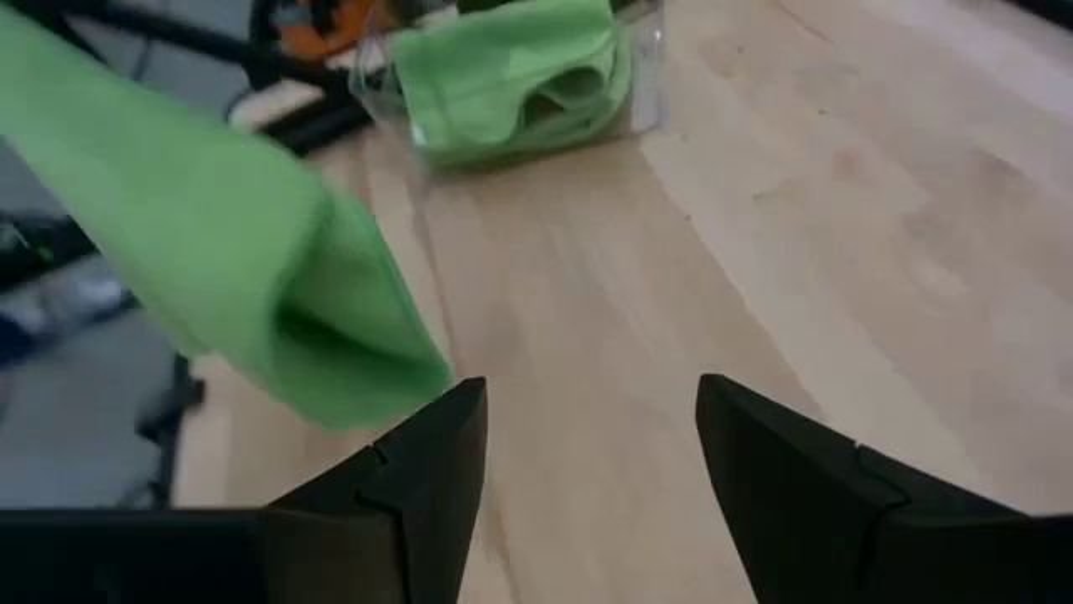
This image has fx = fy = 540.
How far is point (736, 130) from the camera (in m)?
0.425
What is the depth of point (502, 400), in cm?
35.3
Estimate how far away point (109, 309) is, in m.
0.539
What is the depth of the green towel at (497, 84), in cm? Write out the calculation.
True size ~ 19.4 cm
Edges: (408, 108), (631, 50)
Apparent size = sqrt((631 - 408)**2 + (108 - 50)**2) = 230 px
Depth = focal length * true size / apparent size = 540 * 19.4 / 230 = 45.5 cm
